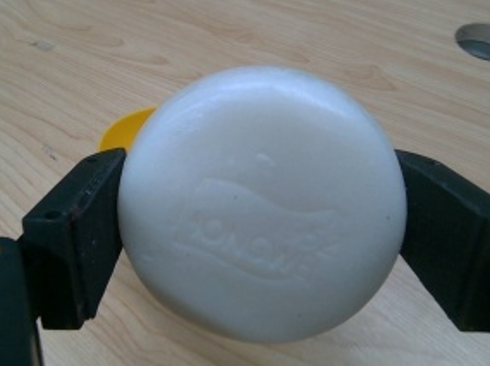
(1) Not the length, the width: how wide is the white soap bar at (x=262, y=191)? Reply in plain English.
Solution: Around 2.5 inches across.
(2) Estimate the distance between the camera and the white soap bar at (x=262, y=191). Reply in plain English.
Solution: The white soap bar at (x=262, y=191) sits about 3.1 inches away.
